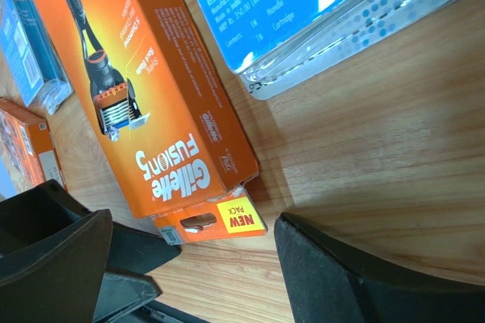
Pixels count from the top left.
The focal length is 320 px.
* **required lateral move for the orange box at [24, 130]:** Left
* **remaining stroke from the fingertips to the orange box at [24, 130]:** 7 inches
